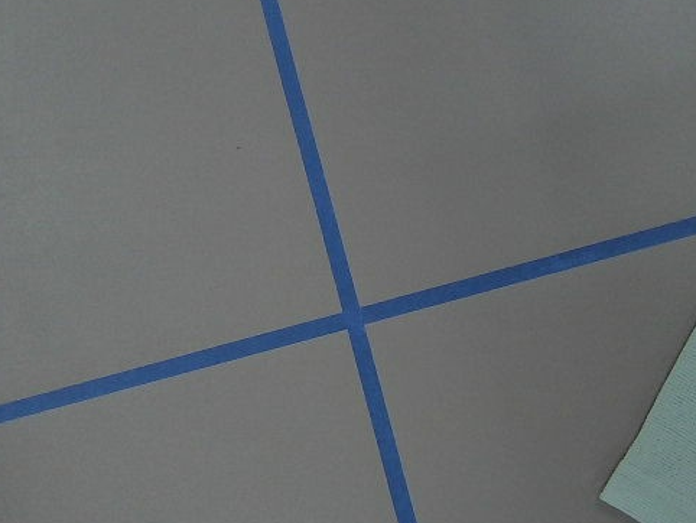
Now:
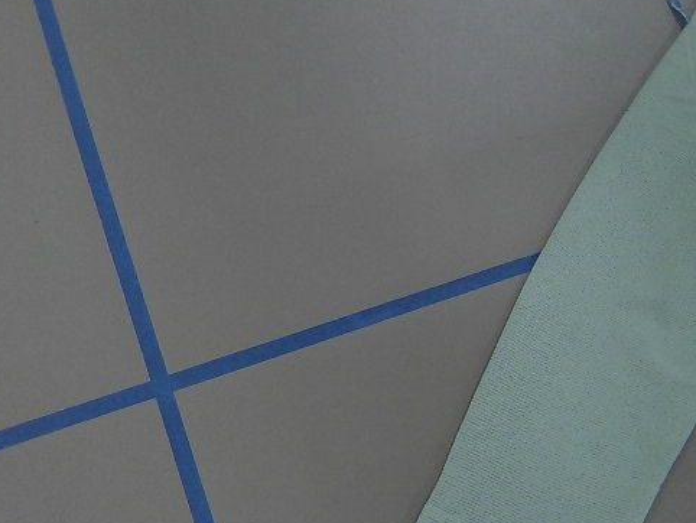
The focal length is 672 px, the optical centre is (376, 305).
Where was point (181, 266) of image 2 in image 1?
[376, 197]
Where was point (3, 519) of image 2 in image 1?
[201, 434]
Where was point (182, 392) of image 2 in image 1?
[373, 325]
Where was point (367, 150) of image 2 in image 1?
[577, 79]
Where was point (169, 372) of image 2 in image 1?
[361, 304]
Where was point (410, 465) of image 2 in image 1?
[606, 420]
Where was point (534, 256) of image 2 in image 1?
out of view
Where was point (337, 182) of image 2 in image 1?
[542, 114]
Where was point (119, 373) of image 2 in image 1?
[312, 302]
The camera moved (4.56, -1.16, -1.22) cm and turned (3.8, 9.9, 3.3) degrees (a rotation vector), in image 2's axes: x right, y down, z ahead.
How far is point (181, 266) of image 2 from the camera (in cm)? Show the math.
Match in image 1: (376, 197)
Lens distortion: small
Corrected for the turn = (376, 197) rotated by (-3.8, -9.9, -3.3) degrees = (254, 245)
Parallax in x = 254 − 181 = 73 px
Pixels from centre = 254 − 376 = -122 px
Depth = (focal length × move right − pixels from centre × move ahead) / parallax = (672 × 4.56 − (-122) × (-1.22)) / 73 = (3064.32 − 148.84) / 73 = 2915.48 / 73 = 39.9 cm
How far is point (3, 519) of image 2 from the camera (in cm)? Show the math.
Match in image 1: (201, 434)
Lens distortion: small
Corrected for the turn = (201, 434) rotated by (-3.8, -9.9, -3.3) degrees = (76, 505)
Parallax in x = 76 − 3 = 73 px
Pixels from centre = 76 − 376 = -300 px
Depth = (focal length × move right − pixels from centre × move ahead) / parallax = (672 × 4.56 − (-300) × (-1.22)) / 73 = (3064.32 − 366) / 73 = 2698.32 / 73 = 37.0 cm
